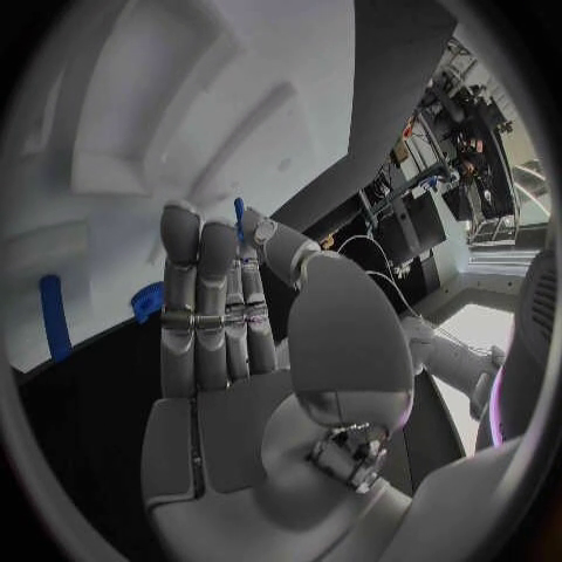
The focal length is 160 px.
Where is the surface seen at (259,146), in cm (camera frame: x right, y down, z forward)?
(-1.2, -7.7, 9.7)

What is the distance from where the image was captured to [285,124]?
0.090 meters

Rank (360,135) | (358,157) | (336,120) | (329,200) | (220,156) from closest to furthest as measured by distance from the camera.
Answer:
(220,156), (336,120), (360,135), (358,157), (329,200)

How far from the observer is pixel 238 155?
0.093 metres

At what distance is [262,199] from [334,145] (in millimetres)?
100

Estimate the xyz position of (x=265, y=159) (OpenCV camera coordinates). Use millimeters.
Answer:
(-9, -79, 114)

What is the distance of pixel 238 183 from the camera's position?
0.398 ft

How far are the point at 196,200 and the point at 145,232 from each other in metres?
0.047

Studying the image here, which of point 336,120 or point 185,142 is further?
point 336,120

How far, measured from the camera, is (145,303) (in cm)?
18.2

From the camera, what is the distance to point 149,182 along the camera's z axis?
0.223 feet

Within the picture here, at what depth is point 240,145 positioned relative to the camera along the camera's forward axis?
0.086 m

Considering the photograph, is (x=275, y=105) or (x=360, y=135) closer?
(x=275, y=105)

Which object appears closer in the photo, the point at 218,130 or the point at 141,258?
the point at 218,130

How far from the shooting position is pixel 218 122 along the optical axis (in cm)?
6.6

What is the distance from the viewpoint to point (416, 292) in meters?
2.295

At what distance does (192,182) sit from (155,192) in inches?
1.06

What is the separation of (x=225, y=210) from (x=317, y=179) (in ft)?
0.533

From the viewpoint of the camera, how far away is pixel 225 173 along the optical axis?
10.1cm

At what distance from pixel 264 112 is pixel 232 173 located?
0.044 m

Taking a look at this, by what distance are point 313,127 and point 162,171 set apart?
0.385 feet

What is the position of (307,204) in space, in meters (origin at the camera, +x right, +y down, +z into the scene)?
(0.069, -0.134, 0.326)

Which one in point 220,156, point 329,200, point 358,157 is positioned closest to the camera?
point 220,156
